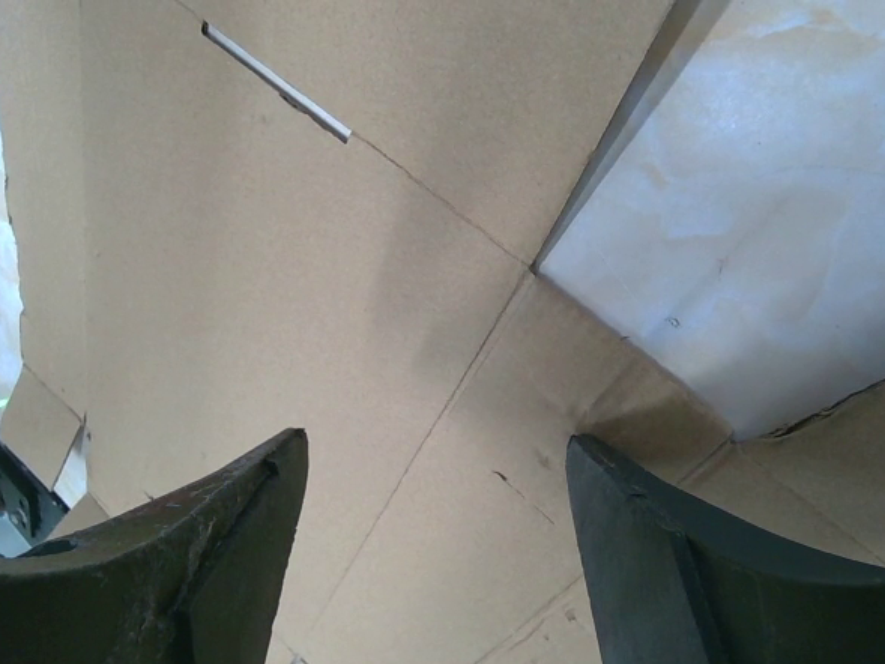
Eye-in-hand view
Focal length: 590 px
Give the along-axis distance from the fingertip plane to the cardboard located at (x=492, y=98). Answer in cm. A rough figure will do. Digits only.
5
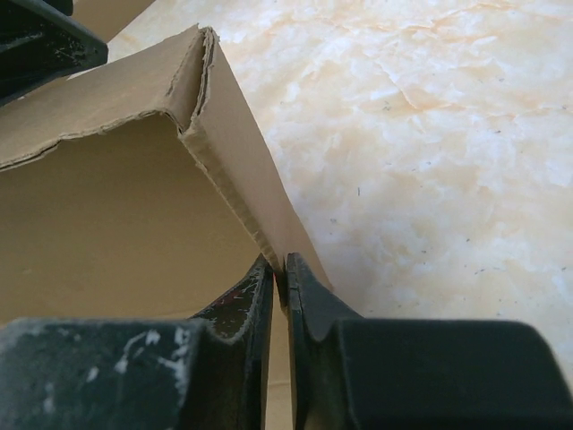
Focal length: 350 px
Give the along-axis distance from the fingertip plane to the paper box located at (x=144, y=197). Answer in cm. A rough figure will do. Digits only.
5
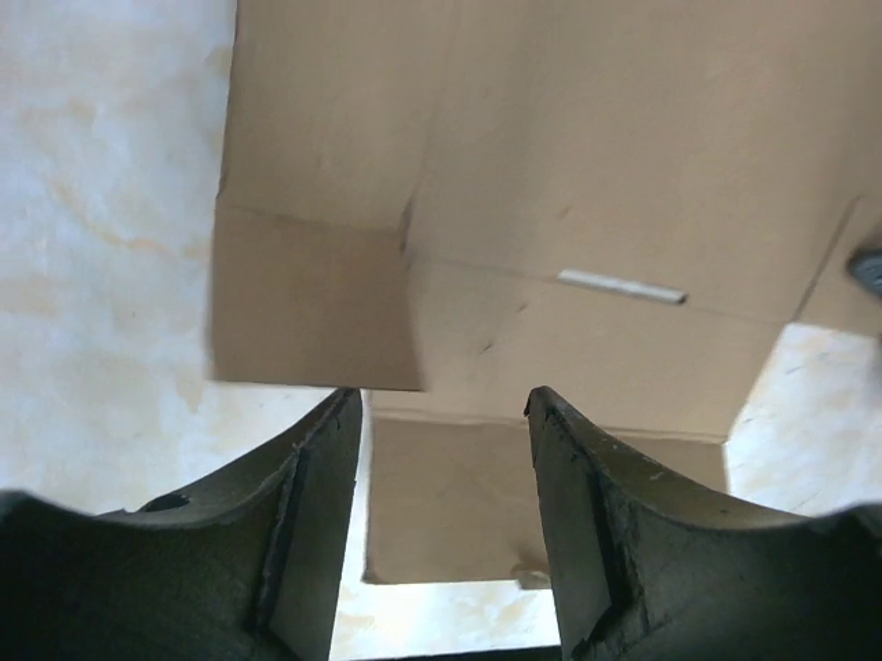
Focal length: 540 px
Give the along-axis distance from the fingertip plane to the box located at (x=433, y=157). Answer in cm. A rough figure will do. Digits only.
7
